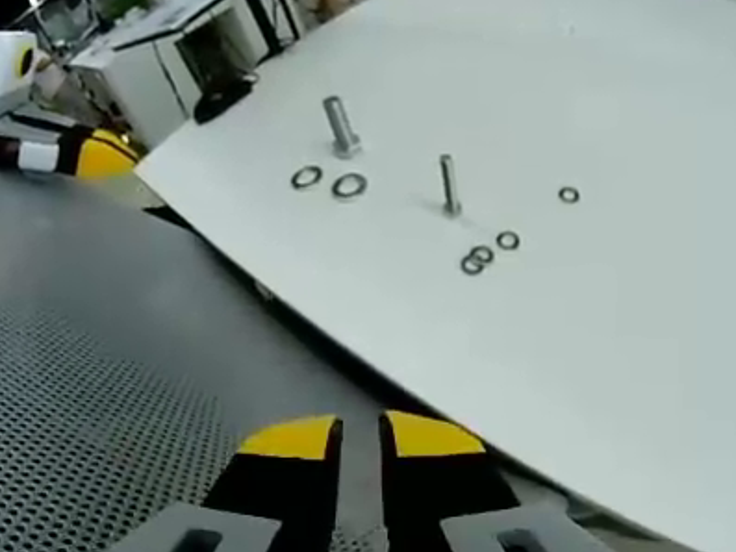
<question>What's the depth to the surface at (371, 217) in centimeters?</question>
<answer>35.0 centimeters.</answer>
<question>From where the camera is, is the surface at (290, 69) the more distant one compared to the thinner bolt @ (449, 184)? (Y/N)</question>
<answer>Y.</answer>
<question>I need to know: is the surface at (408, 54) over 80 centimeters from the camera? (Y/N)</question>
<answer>N.</answer>
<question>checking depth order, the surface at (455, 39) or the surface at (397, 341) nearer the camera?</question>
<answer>The surface at (397, 341).</answer>
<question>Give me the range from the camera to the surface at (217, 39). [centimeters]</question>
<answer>196.6 centimeters.</answer>
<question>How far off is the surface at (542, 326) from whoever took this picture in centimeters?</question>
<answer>25.2 centimeters.</answer>
